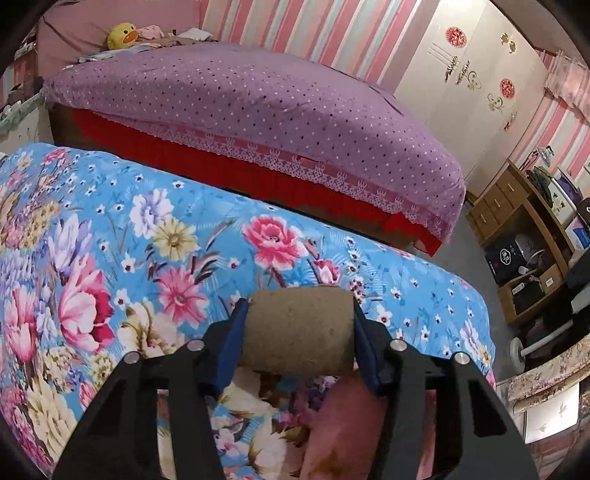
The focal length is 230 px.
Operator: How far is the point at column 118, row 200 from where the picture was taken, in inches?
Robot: 5.3 in.
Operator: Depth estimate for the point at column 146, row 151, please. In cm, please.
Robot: 69.1 cm.
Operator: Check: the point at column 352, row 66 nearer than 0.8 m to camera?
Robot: No.
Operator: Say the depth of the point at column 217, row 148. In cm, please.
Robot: 67.8 cm.
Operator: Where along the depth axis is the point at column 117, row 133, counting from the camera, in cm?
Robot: 62.0 cm.
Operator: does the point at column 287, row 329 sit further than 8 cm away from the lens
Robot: Yes.
